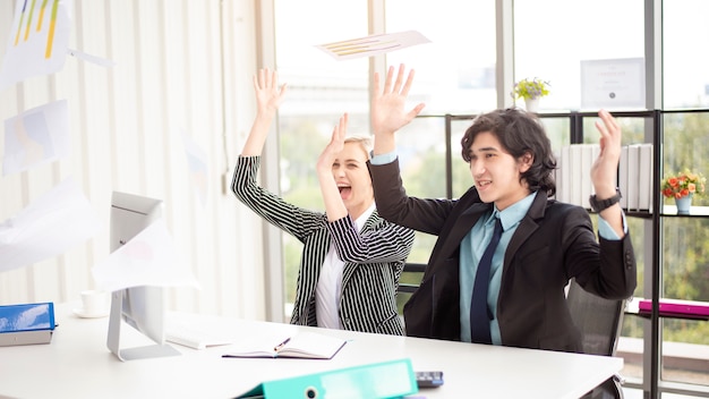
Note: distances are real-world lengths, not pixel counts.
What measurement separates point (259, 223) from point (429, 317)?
230 cm

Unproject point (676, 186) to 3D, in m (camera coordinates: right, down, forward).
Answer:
(1.30, -0.05, 3.49)

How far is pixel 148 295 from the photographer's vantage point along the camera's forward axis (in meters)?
2.29

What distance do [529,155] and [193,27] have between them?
7.68 feet

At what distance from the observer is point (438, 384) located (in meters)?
2.05

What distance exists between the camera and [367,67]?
4.61 m

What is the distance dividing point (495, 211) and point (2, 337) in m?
1.54

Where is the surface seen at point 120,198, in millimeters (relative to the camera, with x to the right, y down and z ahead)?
(-690, -2, 2543)

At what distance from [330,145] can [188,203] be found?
1.66 metres

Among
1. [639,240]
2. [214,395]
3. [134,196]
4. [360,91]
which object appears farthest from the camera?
[360,91]

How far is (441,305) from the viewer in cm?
264

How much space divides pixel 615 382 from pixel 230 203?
2.64 metres

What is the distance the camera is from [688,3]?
3.71m

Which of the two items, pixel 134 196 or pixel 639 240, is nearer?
pixel 134 196

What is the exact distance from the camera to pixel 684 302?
365cm

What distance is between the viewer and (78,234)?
160cm

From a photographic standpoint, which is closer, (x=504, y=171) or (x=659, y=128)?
(x=504, y=171)

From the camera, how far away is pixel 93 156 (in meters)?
3.83

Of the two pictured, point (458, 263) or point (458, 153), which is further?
point (458, 153)

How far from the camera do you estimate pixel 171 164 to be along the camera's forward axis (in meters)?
4.22

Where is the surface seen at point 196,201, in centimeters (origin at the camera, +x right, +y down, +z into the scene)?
(-81, 1, 439)

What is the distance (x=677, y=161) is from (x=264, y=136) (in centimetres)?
186

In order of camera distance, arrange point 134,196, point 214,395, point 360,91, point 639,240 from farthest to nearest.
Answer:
1. point 360,91
2. point 639,240
3. point 134,196
4. point 214,395
